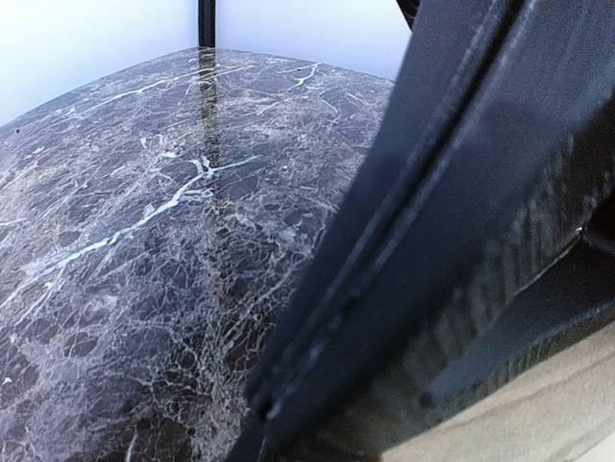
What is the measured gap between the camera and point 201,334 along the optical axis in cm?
14.5

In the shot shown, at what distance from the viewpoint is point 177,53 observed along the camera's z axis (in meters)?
0.559

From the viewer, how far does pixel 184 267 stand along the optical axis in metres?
0.174

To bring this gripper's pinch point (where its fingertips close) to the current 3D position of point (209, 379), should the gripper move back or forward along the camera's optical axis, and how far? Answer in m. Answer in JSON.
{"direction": "forward", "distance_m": 0.037}

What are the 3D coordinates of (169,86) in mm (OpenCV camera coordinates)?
(-178, -201, 399)

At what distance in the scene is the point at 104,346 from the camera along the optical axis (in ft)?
0.435

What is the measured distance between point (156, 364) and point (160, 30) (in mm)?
666

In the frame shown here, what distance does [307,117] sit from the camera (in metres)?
0.335

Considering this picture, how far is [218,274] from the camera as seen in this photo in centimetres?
17.3

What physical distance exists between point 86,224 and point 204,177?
3.67 inches

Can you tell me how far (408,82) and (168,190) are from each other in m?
0.219

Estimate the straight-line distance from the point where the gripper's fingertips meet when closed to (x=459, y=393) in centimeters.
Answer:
7.1

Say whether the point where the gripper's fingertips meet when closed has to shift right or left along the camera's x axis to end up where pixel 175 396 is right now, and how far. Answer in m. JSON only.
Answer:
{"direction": "left", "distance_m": 0.055}

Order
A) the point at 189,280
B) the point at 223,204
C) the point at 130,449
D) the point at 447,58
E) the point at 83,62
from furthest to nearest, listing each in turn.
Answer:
the point at 83,62 → the point at 223,204 → the point at 189,280 → the point at 130,449 → the point at 447,58

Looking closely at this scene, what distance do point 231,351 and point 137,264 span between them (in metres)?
0.077

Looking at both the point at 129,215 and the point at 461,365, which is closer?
the point at 461,365

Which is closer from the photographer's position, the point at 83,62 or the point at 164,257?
the point at 164,257

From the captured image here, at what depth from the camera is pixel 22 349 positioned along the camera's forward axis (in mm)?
120

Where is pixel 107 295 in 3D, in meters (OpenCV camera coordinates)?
(-0.103, 0.033, 0.154)

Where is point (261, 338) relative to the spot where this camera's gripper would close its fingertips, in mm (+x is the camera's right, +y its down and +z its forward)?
(-20, -5, 55)

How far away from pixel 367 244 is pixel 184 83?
0.463m

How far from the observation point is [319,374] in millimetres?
28

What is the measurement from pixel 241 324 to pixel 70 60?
54.2 cm

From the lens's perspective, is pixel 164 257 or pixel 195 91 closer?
pixel 164 257

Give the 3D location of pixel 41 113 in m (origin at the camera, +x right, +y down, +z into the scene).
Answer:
(-0.357, -0.166, 0.339)

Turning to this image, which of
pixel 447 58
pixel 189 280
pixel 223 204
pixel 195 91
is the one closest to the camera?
pixel 447 58

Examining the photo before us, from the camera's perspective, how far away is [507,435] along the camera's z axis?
11.1cm
